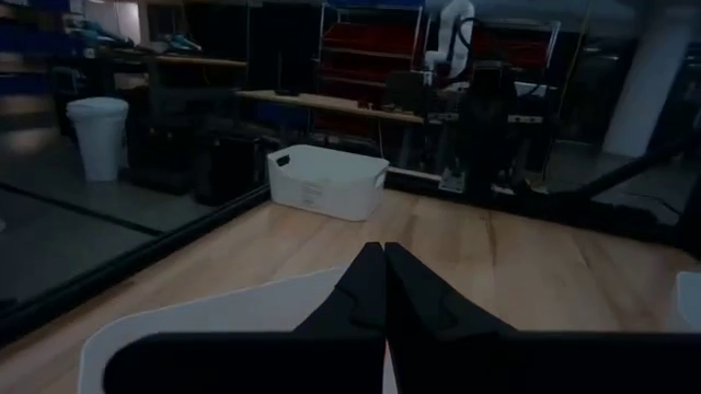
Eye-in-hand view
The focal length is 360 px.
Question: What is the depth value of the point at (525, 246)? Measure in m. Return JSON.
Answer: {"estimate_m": 0.571}

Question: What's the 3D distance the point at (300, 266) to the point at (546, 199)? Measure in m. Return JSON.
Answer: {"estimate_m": 0.535}

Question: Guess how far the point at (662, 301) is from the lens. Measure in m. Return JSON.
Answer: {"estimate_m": 0.456}

